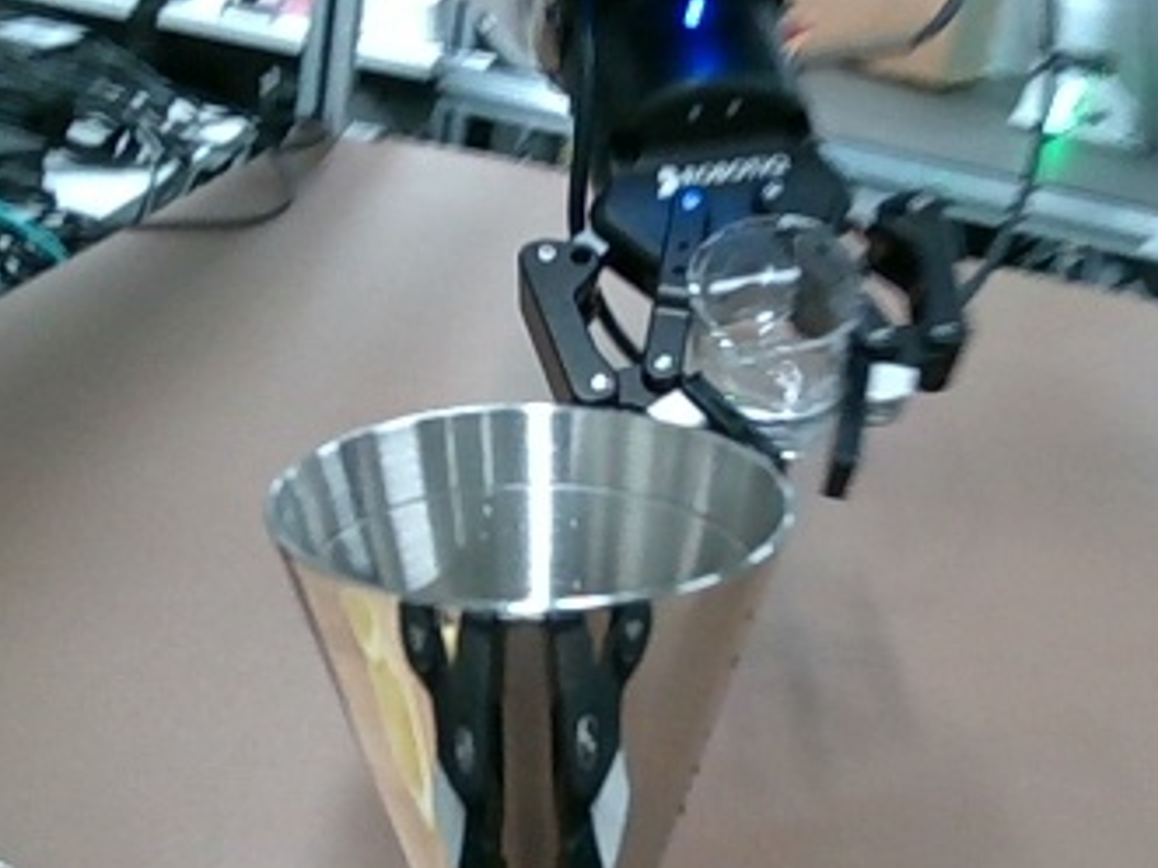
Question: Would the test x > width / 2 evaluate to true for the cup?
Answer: yes

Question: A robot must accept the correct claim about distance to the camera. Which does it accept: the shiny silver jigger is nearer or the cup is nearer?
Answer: the shiny silver jigger is nearer

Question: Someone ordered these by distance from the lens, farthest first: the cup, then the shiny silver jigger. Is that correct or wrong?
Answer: correct

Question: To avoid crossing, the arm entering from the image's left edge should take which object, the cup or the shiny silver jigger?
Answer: the shiny silver jigger

